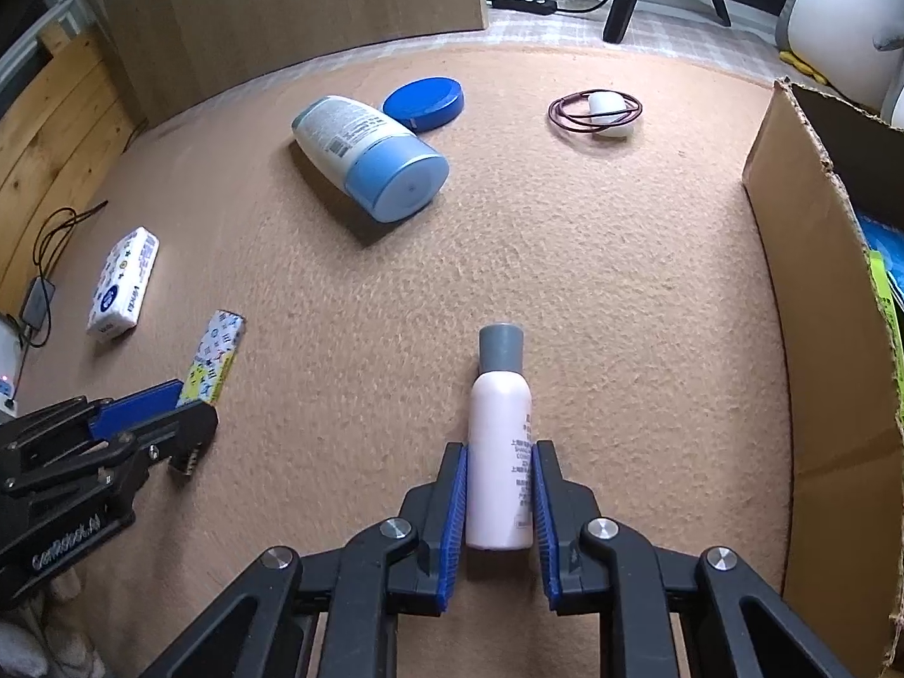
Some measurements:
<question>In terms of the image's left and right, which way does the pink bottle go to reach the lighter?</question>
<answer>left</answer>
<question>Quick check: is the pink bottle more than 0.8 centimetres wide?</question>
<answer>yes</answer>
